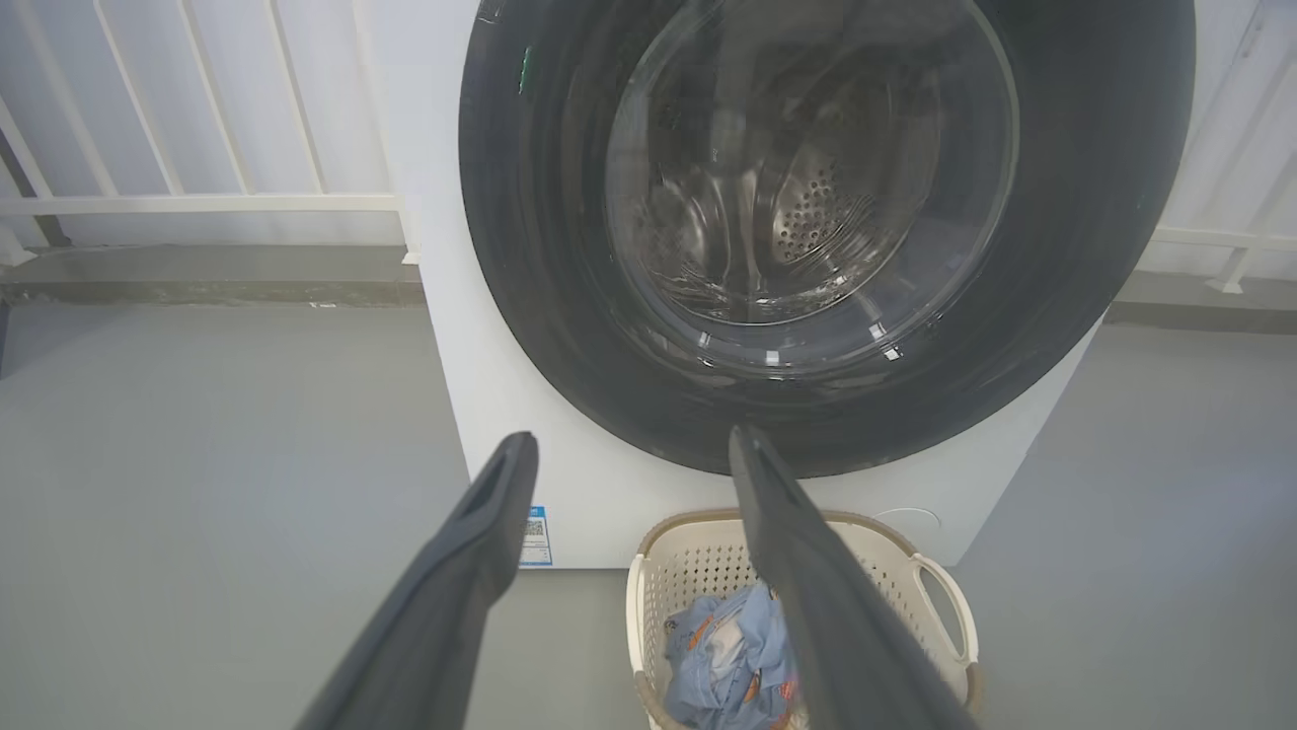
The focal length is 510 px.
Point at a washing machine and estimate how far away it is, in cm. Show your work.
Position in the image: (641, 155)
Opposite edges: (424, 283), (1121, 283)
Size in the image = 1121 - 424 = 697 px
Physical size: about 50.7 cm
Depth = focal length * physical size / size in the image = 510 * 50.7 / 697 = 37.1 cm
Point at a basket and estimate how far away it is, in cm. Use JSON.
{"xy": [691, 564], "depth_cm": 53.6}
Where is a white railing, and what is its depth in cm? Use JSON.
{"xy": [245, 201], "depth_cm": 104.7}
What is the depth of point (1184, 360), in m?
1.093
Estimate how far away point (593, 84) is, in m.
0.320
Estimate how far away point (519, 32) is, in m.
0.286
